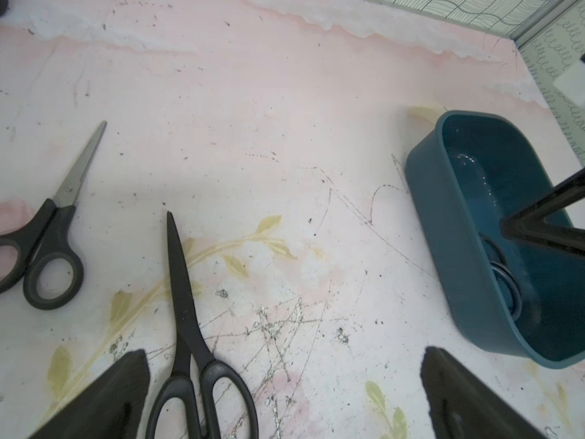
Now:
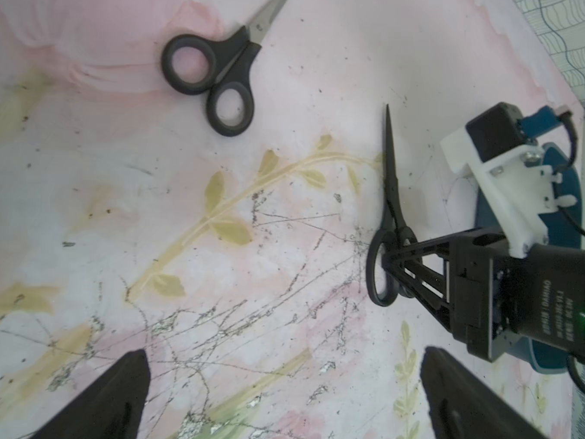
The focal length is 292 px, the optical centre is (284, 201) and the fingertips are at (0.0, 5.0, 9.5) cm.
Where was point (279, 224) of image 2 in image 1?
[153, 361]
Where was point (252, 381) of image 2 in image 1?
out of view
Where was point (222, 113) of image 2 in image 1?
[50, 287]
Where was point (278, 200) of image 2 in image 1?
[145, 335]
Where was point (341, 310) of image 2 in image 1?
[271, 413]
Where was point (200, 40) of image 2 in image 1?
out of view
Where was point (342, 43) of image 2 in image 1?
[176, 147]
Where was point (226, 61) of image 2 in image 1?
[34, 241]
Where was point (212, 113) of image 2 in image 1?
[33, 295]
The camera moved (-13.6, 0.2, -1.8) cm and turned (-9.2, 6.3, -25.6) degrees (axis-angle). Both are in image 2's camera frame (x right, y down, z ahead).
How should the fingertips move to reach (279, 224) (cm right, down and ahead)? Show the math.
Match in image 1: (153, 361)
Lens distortion: small
Corrected for the turn = (153, 361) rotated by (9.2, -6.3, 25.6) degrees = (74, 236)
Disparity in x = 74 - 279 = -205 px
Pixels from centre = 74 - 284 = -210 px
Depth = (focal length * move right - pixels from centre * move ahead) / disparity = (292 * (-13.6) - (-210) * (-1.8)) / (-205) = (-3971.2 - 378) / (-205) = -4349.2 / (-205) = 21.2 cm
Right of the camera ≈ -0.4 cm
Down from the camera ≈ 1.5 cm
From the fingertips = (right, down, depth) - fingertips = (-0.4, 1.5, 21.2) - (0.0, 5.0, 9.5) = (-0.4, -3.5, 11.7) cm
Between the fingers? no
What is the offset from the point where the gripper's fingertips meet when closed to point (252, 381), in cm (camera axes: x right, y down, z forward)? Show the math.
Match in image 1: out of view, so can't triangulate
Estimated depth ≈ 20.0 cm
Right of the camera ≈ -2.2 cm
Down from the camera ≈ 11.5 cm
From the fingertips = (right, down, depth) - fingertips = (-2.2, 11.5, 20.0) - (0.0, 5.0, 9.5) = (-2.2, 6.5, 10.5) cm
Between the fingers? no
